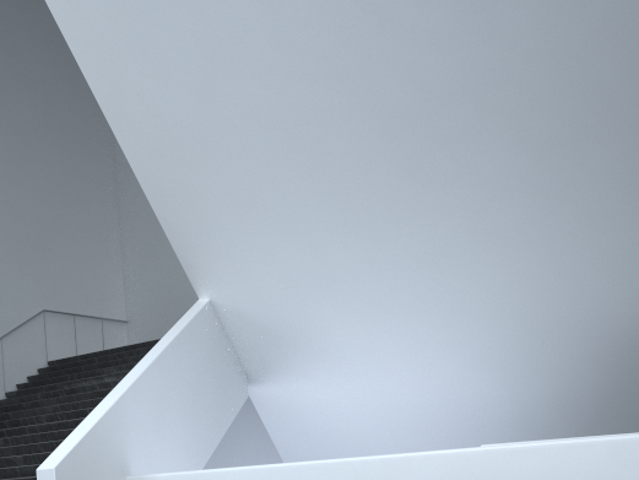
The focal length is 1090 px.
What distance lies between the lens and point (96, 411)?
12675mm

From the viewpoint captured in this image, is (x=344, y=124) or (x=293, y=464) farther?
(x=344, y=124)

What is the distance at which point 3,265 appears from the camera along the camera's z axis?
21.6 m

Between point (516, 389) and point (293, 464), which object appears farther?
point (516, 389)

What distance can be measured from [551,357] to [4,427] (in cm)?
987

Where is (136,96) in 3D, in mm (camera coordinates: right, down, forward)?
(-2326, -1821, 13844)

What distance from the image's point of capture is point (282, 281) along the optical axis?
15.6 metres

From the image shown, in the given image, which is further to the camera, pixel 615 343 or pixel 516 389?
pixel 516 389

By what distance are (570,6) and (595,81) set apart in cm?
82

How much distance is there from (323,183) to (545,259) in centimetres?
279

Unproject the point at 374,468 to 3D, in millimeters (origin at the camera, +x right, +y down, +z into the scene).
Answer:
(548, 2263, 10743)

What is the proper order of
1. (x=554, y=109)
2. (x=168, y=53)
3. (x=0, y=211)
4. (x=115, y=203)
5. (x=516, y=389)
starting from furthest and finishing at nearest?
(x=115, y=203) > (x=0, y=211) > (x=516, y=389) > (x=168, y=53) > (x=554, y=109)

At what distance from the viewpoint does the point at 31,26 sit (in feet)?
79.2

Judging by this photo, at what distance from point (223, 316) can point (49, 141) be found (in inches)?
347

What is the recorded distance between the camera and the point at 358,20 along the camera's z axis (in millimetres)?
11064

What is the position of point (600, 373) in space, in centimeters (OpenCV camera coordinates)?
(344, 165, 1362)

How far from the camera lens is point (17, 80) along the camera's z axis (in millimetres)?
23288

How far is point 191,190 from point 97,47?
8.04 feet

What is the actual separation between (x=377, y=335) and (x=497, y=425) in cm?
219

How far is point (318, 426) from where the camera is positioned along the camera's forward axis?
18.7m

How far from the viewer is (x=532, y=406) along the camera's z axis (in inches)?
588

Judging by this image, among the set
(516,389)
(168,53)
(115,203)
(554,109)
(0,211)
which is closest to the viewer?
(554,109)

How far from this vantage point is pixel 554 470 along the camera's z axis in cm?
960
